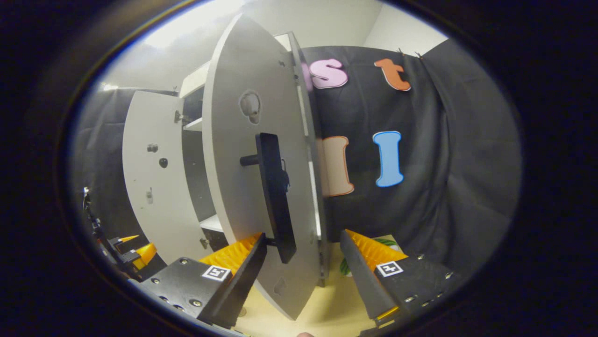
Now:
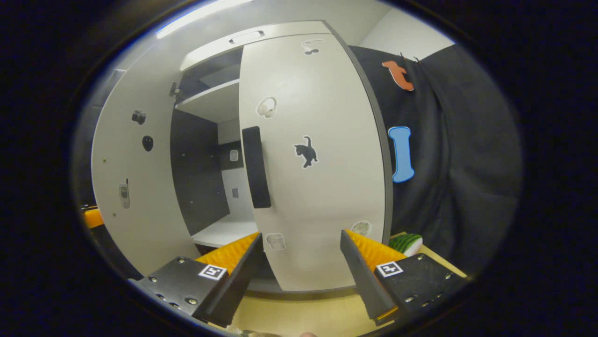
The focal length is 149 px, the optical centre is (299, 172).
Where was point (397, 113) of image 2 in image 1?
[386, 117]
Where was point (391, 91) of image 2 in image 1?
[381, 93]
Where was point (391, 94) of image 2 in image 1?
[380, 96]
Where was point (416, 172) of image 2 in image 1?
[406, 177]
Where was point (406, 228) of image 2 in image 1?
[392, 232]
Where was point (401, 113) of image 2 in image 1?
[391, 115]
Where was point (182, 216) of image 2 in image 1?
[192, 207]
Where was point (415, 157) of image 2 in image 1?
[405, 161]
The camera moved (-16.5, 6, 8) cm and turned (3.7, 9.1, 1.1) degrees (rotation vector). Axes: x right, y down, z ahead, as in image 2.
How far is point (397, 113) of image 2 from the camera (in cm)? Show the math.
Same point in image 1: (386, 117)
Lens distortion: too large to triangulate
Depth ≈ 54.7 cm
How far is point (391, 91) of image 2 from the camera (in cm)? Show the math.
Same point in image 1: (381, 93)
Lens distortion: too large to triangulate
Depth ≈ 53.6 cm
